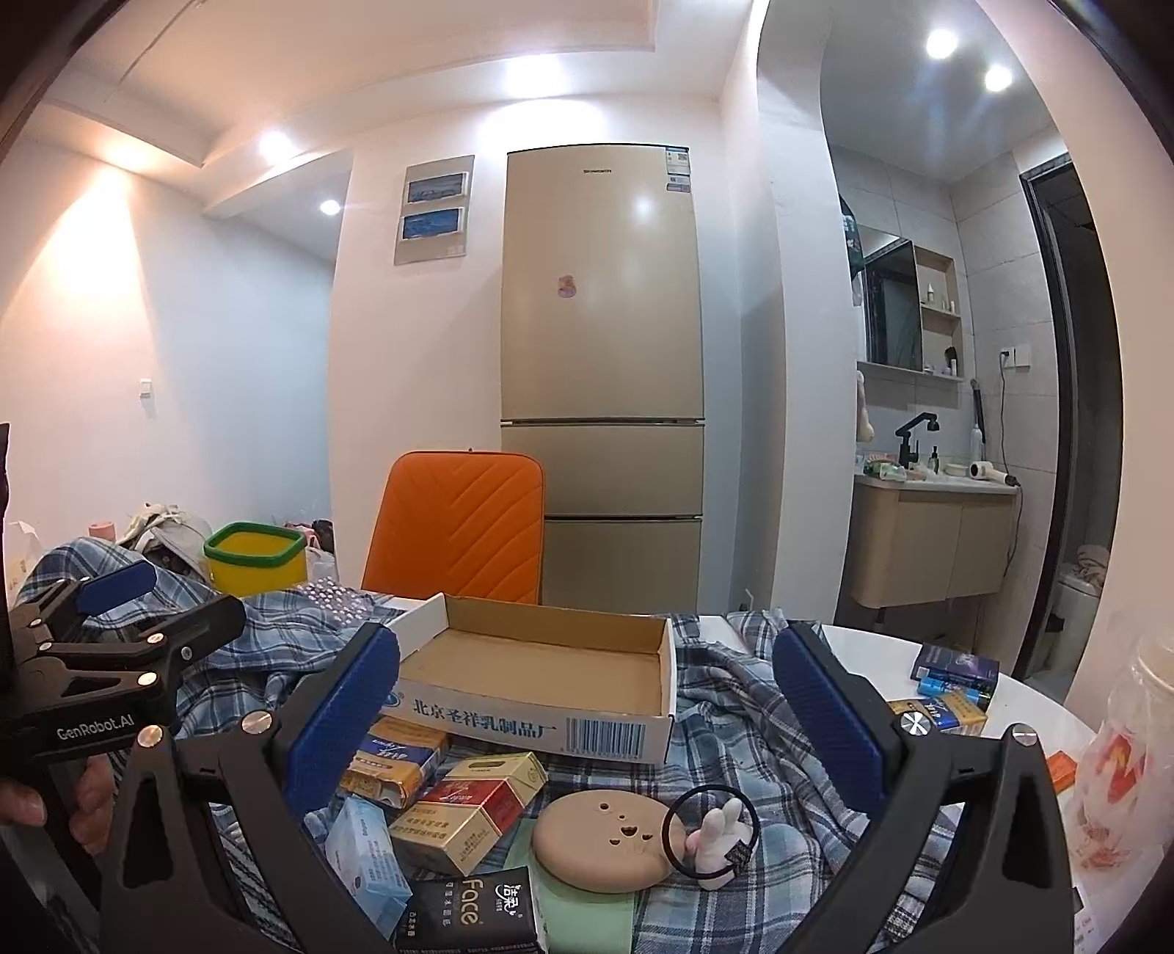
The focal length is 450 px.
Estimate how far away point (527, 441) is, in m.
1.14
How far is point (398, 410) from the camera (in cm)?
167.0
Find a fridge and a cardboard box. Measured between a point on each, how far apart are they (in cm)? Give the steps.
Fridge: pixel (601, 286), depth ≈ 106.6 cm
Cardboard box: pixel (580, 684), depth ≈ 36.6 cm
Offset in the image plane ≈ 69.8 cm
Depth offset = 106.6 - 36.6 = 70.0 cm
Total distance = √(offset in the image plane² + depth offset²) = √(69.8² + 70.0²) = 98.9 cm
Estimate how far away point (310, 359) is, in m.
2.99
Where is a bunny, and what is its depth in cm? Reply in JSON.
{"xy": [719, 833], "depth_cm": 16.9}
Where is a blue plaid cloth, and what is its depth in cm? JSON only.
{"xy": [735, 733], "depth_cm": 29.3}
